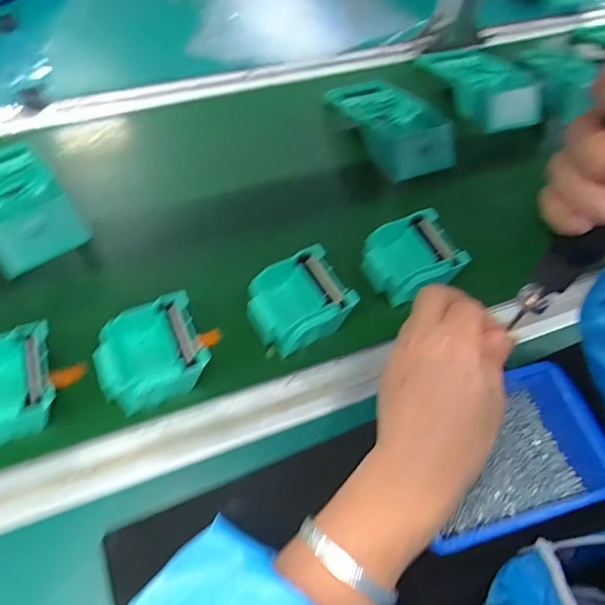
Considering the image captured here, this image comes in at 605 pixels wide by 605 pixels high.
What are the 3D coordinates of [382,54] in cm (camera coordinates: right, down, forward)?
(11.7, -36.3, 69.4)

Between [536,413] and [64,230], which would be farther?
[64,230]

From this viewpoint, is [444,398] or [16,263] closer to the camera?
[444,398]

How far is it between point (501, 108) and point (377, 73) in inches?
6.95

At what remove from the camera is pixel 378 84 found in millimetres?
631

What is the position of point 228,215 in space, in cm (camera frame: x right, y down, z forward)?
(-7.7, -9.1, 49.3)

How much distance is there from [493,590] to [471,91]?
59.2cm

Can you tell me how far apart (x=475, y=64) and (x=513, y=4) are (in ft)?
0.92

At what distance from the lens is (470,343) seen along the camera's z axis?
0.28 m

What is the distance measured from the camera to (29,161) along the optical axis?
49.6 cm

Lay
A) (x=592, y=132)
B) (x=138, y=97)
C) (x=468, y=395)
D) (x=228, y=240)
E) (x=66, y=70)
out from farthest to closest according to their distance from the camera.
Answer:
(x=66, y=70) > (x=138, y=97) > (x=228, y=240) > (x=468, y=395) > (x=592, y=132)

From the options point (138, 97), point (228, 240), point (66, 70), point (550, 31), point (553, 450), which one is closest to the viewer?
point (553, 450)

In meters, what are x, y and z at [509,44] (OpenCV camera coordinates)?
(0.335, -0.416, 0.766)

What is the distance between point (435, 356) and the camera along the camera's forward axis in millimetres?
273

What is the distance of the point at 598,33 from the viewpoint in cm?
83.2

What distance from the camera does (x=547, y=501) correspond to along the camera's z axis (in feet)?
1.12

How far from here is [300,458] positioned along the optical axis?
38.4 centimetres

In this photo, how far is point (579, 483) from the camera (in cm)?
34.5

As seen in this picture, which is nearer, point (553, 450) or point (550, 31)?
point (553, 450)

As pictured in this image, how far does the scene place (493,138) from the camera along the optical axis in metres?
0.56

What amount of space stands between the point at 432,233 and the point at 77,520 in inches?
15.47

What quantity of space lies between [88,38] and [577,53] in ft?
2.70

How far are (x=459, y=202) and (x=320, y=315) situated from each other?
26.4 cm
